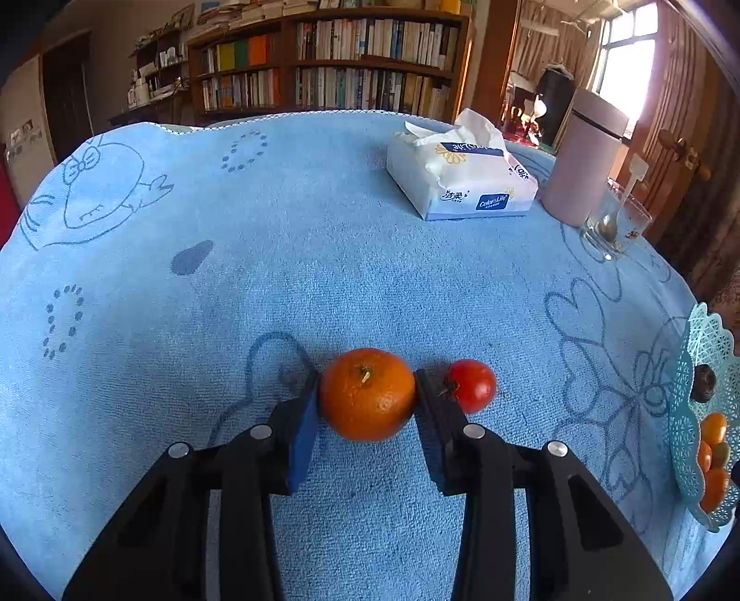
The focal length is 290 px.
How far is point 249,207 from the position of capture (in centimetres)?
20.7

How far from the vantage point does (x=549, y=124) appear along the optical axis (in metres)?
2.88

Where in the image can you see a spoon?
(611,222)

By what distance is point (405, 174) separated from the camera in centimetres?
22.5

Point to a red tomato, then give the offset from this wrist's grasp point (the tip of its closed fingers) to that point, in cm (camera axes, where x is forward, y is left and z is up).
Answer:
[471,386], offset (-1.2, -4.7, -0.2)

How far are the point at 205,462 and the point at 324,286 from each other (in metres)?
0.12

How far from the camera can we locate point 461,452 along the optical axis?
0.236ft

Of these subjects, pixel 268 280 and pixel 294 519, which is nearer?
pixel 294 519

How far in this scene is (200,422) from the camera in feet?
0.36

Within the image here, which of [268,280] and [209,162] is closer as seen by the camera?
[268,280]

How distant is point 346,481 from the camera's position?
0.348 ft

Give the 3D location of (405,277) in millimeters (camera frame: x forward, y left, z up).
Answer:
(176, -24, 17)

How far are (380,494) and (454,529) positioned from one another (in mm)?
39

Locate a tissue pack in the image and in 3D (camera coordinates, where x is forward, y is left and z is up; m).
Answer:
(457, 180), at (0.196, -0.069, 0.095)

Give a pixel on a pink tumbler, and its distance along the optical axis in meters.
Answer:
(582, 162), 0.201 meters

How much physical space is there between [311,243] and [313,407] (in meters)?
0.12

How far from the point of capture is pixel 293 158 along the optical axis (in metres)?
0.26

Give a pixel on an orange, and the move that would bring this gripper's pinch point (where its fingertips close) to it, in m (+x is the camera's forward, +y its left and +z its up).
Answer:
(367, 393), offset (-0.030, 0.000, 0.003)

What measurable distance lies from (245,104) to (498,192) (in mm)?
1671

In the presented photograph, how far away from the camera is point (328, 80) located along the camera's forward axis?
1.01m

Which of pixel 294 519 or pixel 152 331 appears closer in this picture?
pixel 294 519

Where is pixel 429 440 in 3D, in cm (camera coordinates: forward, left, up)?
(8.4, -2.0, -4.4)
